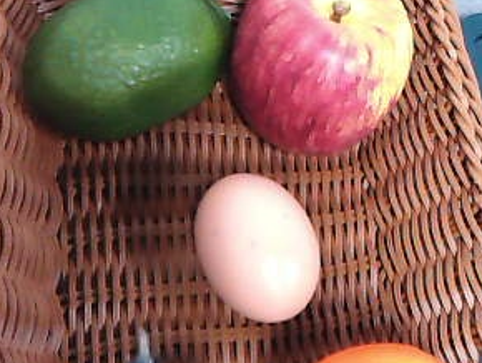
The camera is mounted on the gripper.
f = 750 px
What is the distance between the camera and the brownish-pink egg at <255, 233>? (Unit: cm) Round it. -> 27
In the real world, how wide is the brownish-pink egg at <255, 233>? (Unit: cm) Round it. -> 4
I need the actual distance from the apple at <324, 47> to the green fruit at <132, 54>, not the on-screen one. (Unit: cm) Round it. -> 7
